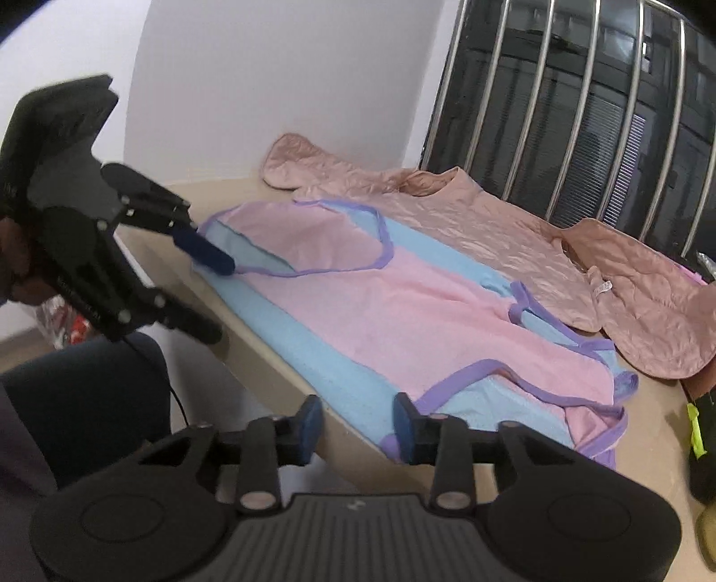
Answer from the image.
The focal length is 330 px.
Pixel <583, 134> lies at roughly 634 mm from the camera.
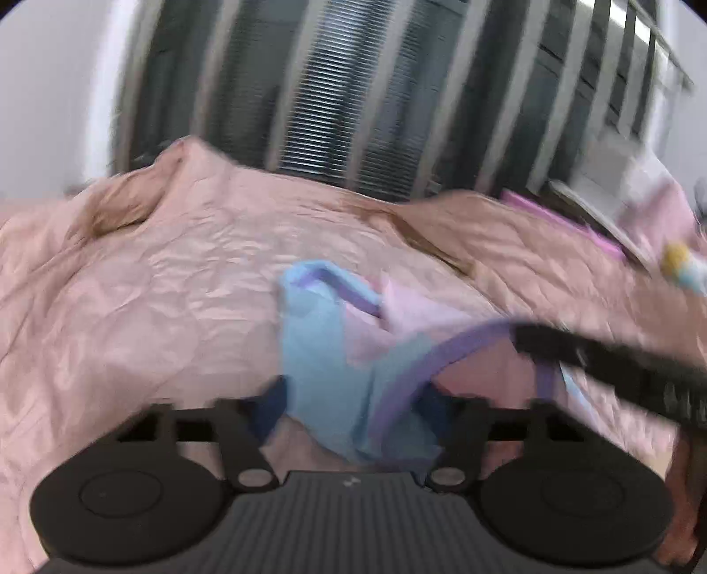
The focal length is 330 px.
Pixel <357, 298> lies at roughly 286 mm from the camera.
